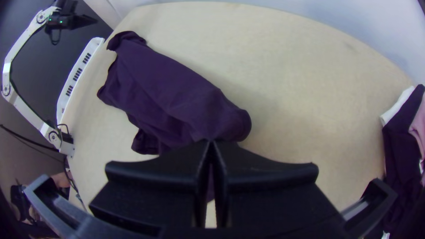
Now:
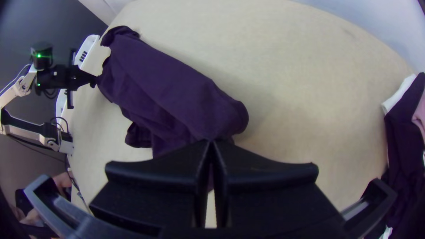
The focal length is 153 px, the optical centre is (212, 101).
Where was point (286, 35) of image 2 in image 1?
[291, 49]
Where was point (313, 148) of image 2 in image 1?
[314, 157]
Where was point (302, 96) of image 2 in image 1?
[304, 108]
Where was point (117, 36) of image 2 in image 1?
[123, 41]
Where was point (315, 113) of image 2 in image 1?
[316, 124]
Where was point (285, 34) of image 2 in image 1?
[290, 48]
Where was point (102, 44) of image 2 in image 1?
[108, 47]
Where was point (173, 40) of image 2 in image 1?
[180, 49]
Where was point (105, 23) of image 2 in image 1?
[110, 27]
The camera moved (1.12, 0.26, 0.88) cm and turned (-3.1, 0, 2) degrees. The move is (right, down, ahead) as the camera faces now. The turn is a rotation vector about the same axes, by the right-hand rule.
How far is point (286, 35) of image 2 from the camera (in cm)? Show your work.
Match in image 1: (291, 49)
Lens distortion: too large to triangulate
Depth ~ 22.9 cm
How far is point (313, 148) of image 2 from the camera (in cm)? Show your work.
Match in image 1: (314, 157)
Lens distortion: too large to triangulate
Depth ~ 16.4 cm
